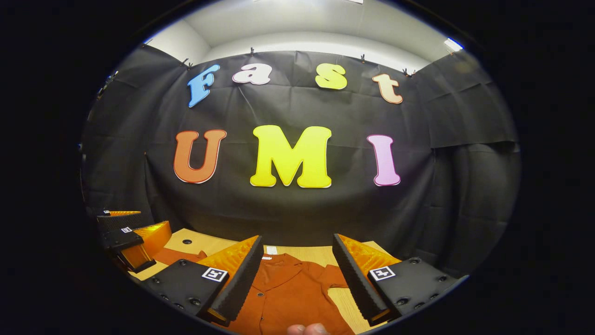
Along the viewing direction, how far away is the point at (360,201) in centimeters?
Answer: 68.5 cm
So how far away from us is the point at (308,165) in this picture in centimeters?
Answer: 67.3 cm
Of the point at (308,160) and the point at (341,273), which has the smaller depth?
Answer: The point at (341,273)
Could you check which is nearer to the camera, the point at (184,155) or the point at (330,272)?
Answer: The point at (330,272)
From the camera, how far is the point at (314,111) in centimeters?
Answer: 71.0 cm
What is the true 3D distance from the point at (308,160) to the point at (330,272) in centimeters?
Answer: 54.4 cm
